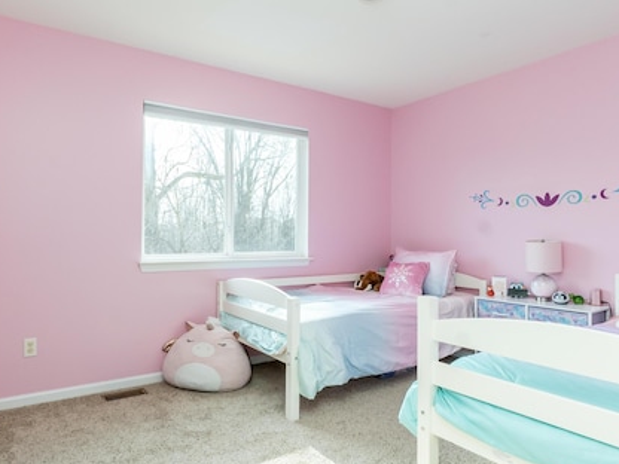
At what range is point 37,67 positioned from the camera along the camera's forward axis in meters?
2.72

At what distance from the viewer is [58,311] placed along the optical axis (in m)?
2.76

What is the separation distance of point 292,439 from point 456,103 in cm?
308

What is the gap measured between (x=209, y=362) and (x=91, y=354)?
0.76 meters

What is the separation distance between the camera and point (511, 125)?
11.9ft

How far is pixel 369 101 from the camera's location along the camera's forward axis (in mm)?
4345

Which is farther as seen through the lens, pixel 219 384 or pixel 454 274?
pixel 454 274

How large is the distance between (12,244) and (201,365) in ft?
4.44

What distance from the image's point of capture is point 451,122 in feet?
13.3

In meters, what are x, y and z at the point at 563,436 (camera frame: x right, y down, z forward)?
(0.72, 0.58, 1.31)

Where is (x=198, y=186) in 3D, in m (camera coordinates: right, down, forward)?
(-0.85, -0.34, 3.44)

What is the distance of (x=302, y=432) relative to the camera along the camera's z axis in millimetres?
2375

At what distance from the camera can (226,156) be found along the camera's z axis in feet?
11.7

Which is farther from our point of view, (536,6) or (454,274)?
(454,274)

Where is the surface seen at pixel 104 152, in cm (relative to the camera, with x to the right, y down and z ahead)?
(-135, -52, 294)

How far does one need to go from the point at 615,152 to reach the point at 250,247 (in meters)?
2.62

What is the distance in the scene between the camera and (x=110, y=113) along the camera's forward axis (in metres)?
2.97

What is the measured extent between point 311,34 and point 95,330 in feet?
7.72

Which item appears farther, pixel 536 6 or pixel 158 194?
pixel 158 194

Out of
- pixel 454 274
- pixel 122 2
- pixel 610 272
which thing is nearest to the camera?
pixel 122 2

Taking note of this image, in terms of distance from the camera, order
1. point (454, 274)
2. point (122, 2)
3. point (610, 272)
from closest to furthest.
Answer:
point (122, 2) < point (610, 272) < point (454, 274)

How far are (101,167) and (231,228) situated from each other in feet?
3.42

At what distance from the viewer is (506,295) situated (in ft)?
11.6
